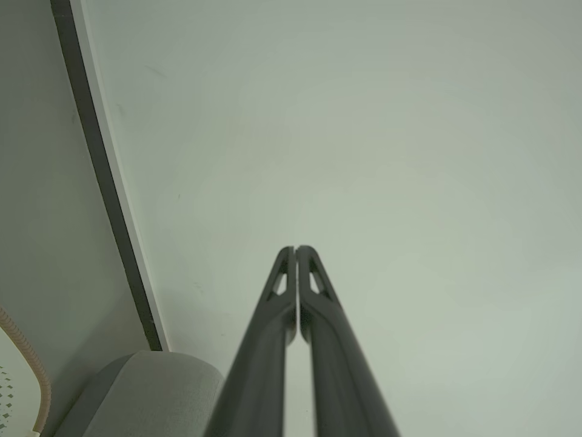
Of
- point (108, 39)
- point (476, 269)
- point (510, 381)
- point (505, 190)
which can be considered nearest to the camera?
point (108, 39)

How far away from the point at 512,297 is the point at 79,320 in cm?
114.0

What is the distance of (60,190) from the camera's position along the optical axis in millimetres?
609

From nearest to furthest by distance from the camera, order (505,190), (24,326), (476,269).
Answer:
(24,326), (505,190), (476,269)

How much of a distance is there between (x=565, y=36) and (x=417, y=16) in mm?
295

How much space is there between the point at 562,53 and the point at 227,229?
0.814 metres

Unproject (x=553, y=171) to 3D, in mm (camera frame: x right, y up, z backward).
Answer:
(610, 110, -675)

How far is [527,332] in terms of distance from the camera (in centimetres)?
88.7

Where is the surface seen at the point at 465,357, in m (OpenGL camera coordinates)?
(0.576, -0.456, -0.942)

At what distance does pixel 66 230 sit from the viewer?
0.621 m

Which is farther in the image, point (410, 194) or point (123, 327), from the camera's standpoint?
point (123, 327)

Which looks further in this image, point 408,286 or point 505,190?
point 408,286

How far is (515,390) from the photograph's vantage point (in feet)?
3.315

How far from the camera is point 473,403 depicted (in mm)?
1048

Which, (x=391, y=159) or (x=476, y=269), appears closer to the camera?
(x=391, y=159)

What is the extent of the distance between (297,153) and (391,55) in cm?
26.9

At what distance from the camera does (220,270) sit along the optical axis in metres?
0.828

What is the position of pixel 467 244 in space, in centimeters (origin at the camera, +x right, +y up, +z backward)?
(46.0, -6.8, -76.7)

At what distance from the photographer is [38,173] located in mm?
553

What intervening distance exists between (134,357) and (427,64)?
91.4cm

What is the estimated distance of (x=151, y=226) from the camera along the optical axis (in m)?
0.775

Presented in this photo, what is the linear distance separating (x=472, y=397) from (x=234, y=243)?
3.396 feet

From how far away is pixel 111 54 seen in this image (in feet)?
1.988
